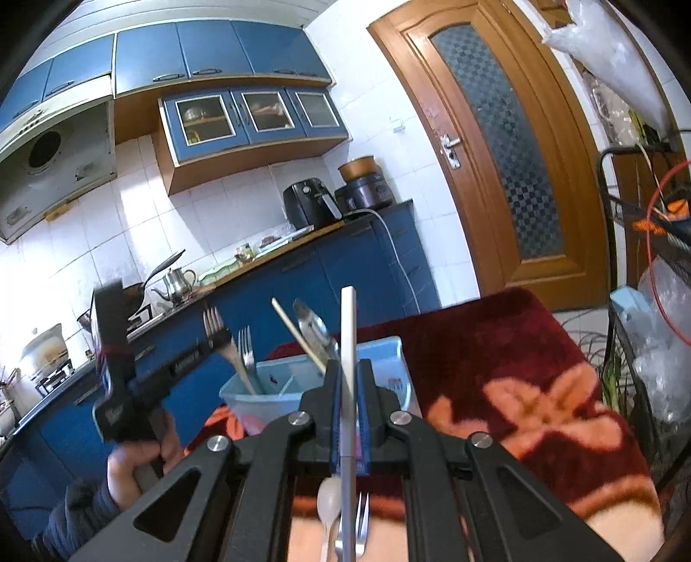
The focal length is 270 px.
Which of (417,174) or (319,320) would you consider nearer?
(319,320)

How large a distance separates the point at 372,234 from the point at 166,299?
1007mm

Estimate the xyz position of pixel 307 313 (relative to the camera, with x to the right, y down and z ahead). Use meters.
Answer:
(-0.037, 0.012, 0.252)

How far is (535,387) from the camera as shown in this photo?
0.707 ft

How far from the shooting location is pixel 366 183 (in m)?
1.35

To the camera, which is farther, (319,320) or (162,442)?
(319,320)

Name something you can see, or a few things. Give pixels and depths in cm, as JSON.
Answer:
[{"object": "light blue plastic caddy", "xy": [388, 351], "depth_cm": 23.1}]

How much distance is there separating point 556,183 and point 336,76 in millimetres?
1456

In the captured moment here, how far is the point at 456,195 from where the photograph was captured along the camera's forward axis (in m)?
1.21

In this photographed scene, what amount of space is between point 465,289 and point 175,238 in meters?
1.64

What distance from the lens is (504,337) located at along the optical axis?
1.051 ft

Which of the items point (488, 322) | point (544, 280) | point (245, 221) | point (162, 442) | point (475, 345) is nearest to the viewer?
point (162, 442)

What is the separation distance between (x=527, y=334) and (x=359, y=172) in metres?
1.31

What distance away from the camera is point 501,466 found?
0.170 feet

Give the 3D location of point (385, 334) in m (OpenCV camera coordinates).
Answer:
(0.073, 0.062, 0.480)

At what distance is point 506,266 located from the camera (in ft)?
3.93

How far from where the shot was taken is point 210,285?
722mm

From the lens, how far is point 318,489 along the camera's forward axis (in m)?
0.21
